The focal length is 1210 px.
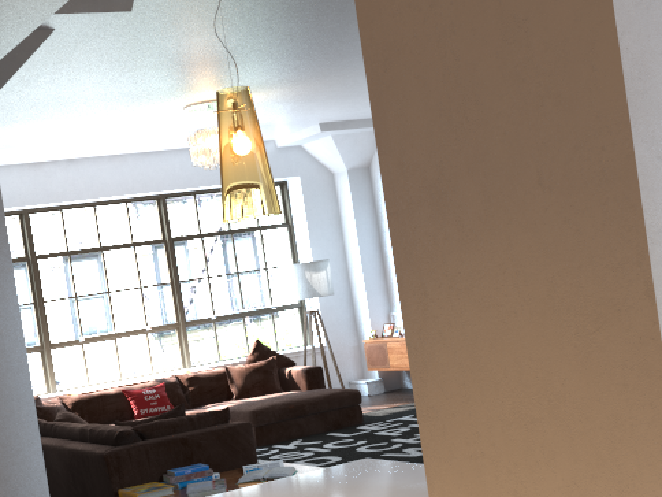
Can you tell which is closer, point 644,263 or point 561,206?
point 644,263

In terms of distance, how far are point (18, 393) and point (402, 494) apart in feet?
8.47

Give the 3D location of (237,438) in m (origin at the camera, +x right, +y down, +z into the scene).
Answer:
(-0.61, 1.23, 7.81)

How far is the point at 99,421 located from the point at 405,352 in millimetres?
3469

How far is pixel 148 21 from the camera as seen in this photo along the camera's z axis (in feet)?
22.6

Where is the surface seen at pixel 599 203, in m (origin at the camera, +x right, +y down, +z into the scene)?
(0.37, -0.06, 1.72)

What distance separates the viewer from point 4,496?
5.04 meters

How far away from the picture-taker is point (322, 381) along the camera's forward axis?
38.6 feet

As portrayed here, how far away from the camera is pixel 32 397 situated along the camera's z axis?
5.14m

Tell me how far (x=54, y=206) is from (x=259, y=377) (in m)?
2.88

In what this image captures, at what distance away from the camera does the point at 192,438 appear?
25.1 ft

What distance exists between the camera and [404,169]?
82.8 inches

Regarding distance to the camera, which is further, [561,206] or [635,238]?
[561,206]

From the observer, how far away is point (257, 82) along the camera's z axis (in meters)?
9.60

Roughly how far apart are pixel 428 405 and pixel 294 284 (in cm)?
1094

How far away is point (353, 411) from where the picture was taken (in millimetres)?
11117

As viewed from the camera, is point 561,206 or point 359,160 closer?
point 561,206

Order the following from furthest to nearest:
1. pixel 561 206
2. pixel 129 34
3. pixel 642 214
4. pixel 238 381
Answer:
pixel 238 381, pixel 129 34, pixel 561 206, pixel 642 214

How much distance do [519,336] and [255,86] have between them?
806cm

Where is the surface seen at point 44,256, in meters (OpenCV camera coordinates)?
(-2.99, 0.08, 12.51)

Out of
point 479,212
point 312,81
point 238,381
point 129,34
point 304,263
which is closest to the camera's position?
point 479,212

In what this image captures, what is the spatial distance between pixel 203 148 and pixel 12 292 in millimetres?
5141

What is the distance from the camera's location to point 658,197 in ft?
5.47
